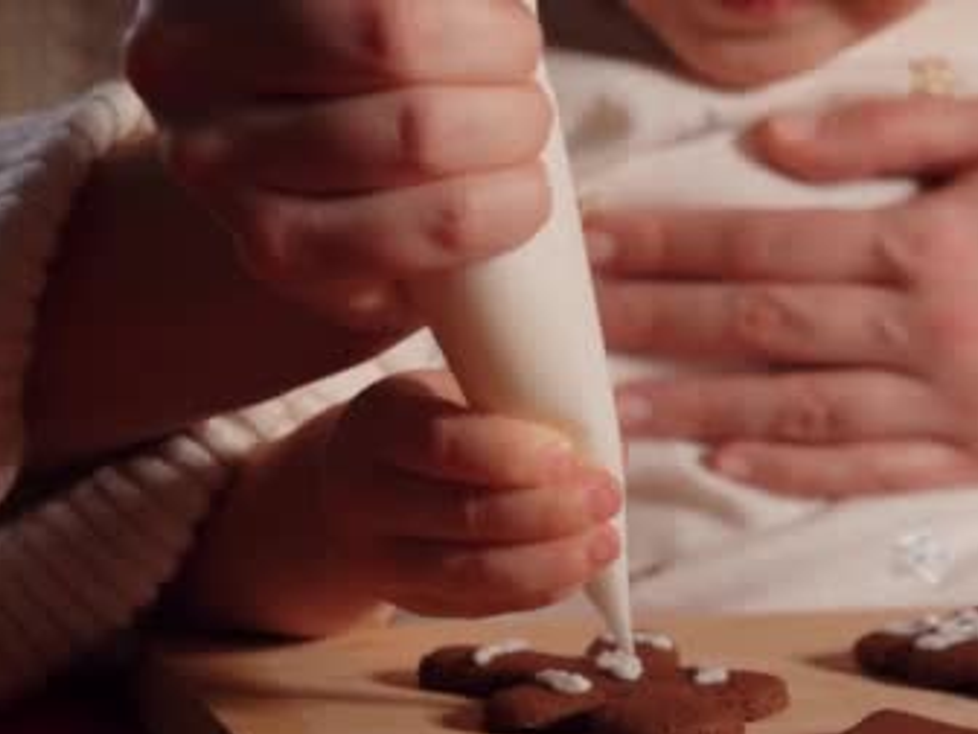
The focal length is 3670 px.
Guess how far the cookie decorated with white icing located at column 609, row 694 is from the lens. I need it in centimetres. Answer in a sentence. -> Looking through the camera, the cookie decorated with white icing located at column 609, row 694 is about 74.5 cm away.
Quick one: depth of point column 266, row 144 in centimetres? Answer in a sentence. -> Point column 266, row 144 lies at roughly 70.1 cm from the camera.
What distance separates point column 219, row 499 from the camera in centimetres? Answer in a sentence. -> The photo places point column 219, row 499 at a depth of 86.3 cm.
